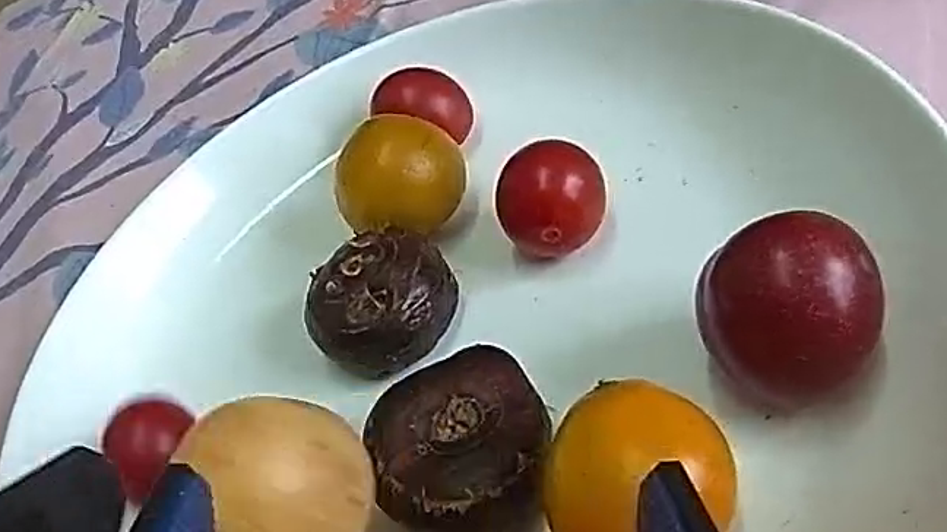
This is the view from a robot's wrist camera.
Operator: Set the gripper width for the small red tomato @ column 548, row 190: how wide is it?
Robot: 2.9 cm
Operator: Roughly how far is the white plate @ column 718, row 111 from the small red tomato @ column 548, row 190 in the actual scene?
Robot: 6.1 cm or so.
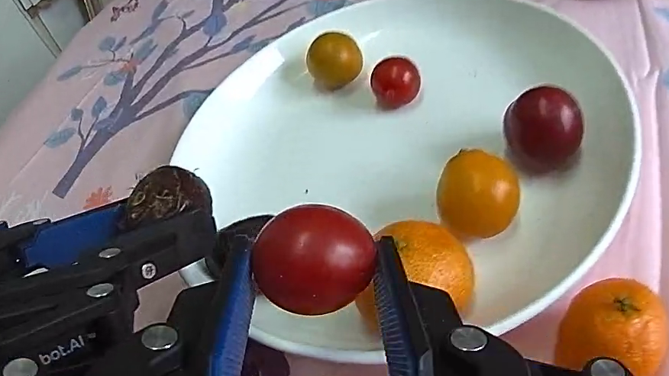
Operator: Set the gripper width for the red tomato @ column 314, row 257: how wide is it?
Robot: 3.0 cm
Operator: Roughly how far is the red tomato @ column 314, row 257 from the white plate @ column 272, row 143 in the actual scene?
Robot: 19.5 cm or so.
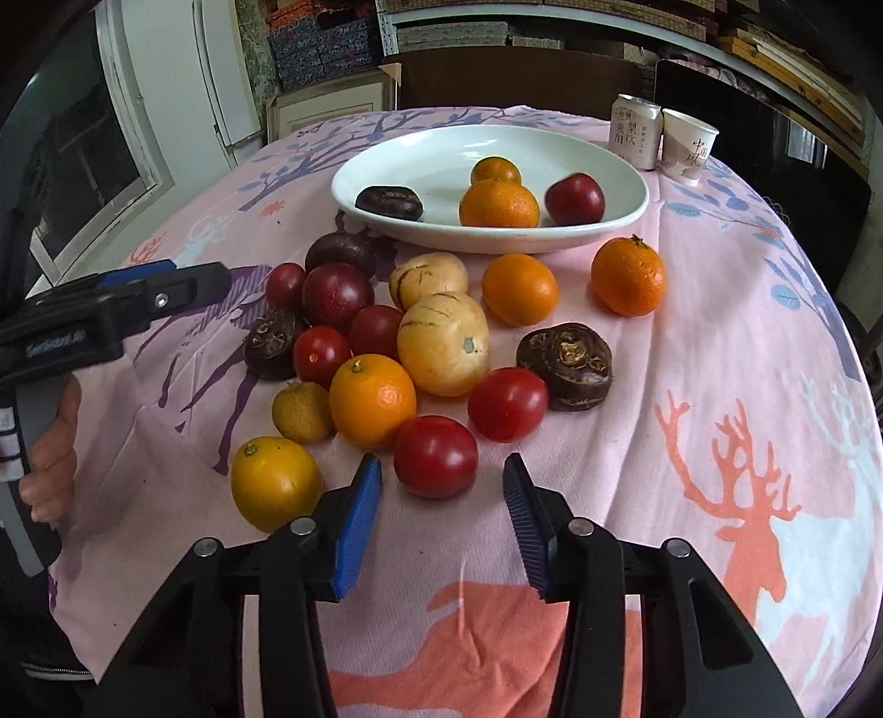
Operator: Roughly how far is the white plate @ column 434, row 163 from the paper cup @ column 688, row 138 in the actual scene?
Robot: 29.3 cm or so.
